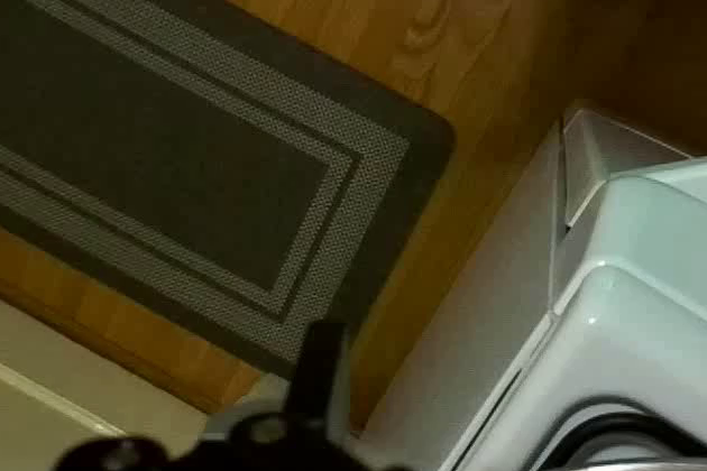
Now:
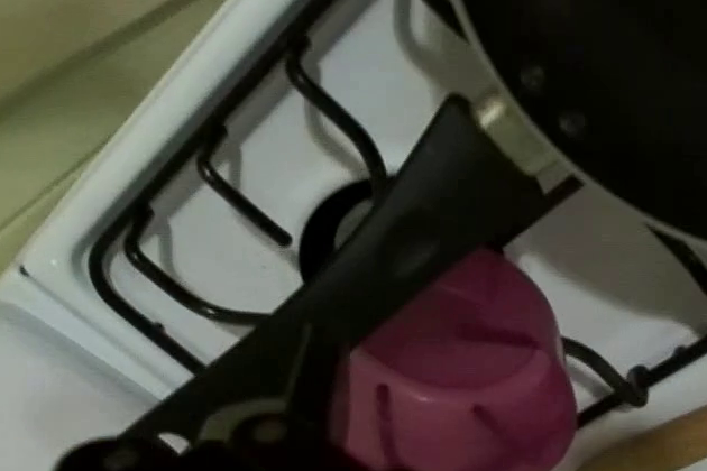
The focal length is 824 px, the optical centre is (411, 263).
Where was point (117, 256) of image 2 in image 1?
out of view
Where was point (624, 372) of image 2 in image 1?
out of view
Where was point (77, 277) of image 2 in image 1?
out of view
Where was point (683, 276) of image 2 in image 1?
out of view
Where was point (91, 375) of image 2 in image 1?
out of view
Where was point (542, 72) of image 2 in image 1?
out of view
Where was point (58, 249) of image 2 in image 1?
out of view
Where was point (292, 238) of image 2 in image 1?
out of view
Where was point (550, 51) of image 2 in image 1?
out of view
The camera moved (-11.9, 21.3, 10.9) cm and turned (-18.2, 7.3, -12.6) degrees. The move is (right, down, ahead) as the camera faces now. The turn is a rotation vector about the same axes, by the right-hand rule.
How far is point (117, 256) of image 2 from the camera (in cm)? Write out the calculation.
In image 1: out of view, so can't triangulate
Depth by eye ≈ 38.8 cm
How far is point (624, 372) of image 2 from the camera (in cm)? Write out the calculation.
In image 1: out of view, so can't triangulate
Depth by eye ≈ 39.0 cm
